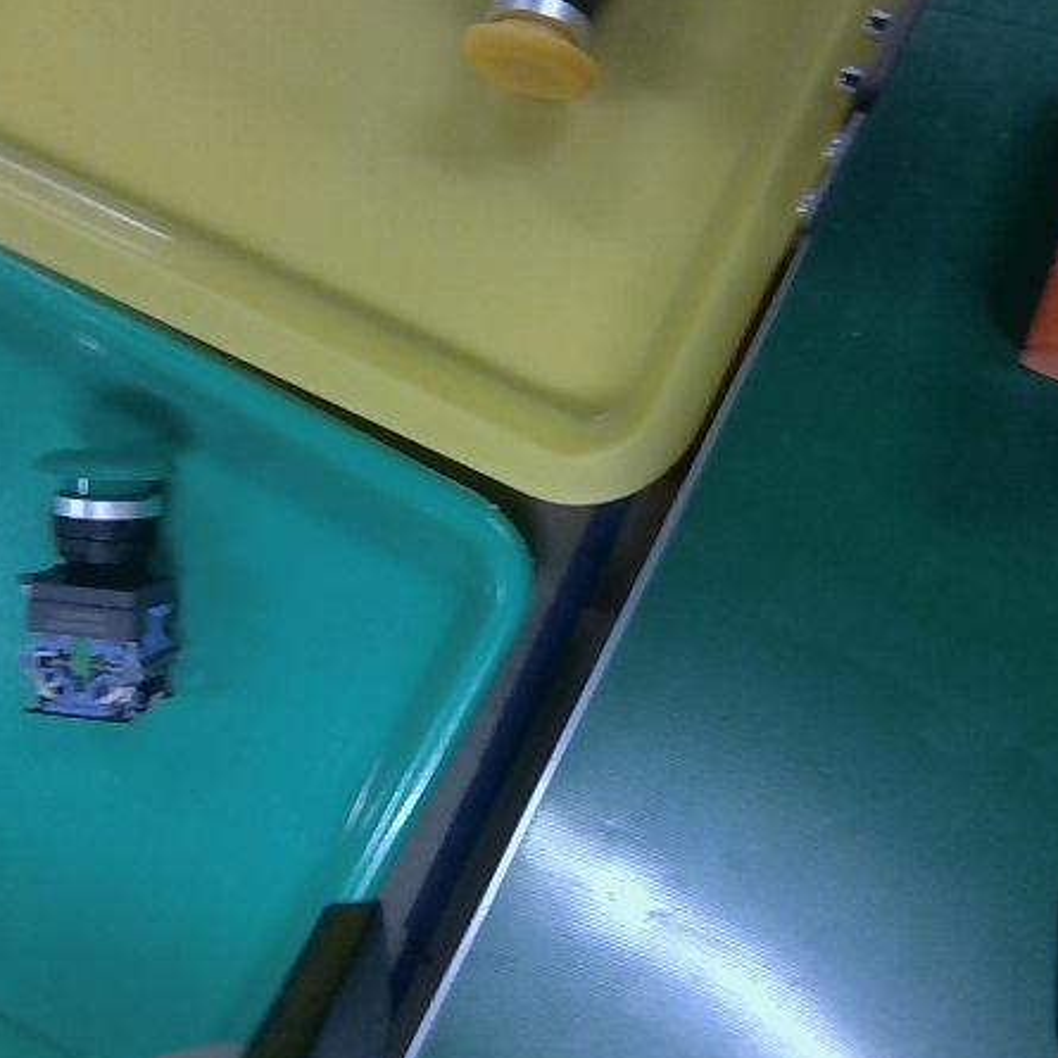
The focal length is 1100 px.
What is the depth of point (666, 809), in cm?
27.9
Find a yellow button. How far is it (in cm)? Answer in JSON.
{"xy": [519, 53], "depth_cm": 30.4}
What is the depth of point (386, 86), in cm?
33.1
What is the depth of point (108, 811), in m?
0.354
